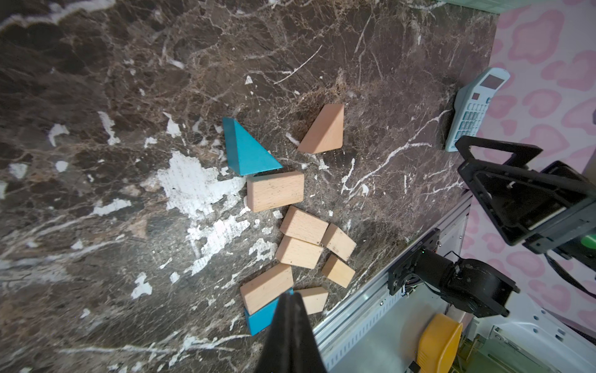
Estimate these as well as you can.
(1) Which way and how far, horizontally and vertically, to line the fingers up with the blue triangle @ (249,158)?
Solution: Left: 33 millimeters, up: 32 millimeters.
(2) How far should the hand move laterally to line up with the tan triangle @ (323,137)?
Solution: Right: 32 millimeters.
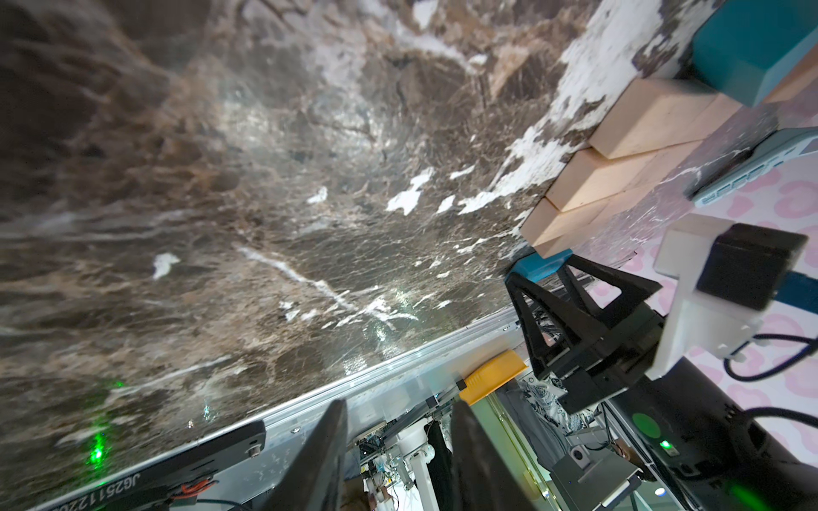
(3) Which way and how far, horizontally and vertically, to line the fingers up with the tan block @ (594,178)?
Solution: Right: 102 millimeters, up: 54 millimeters.
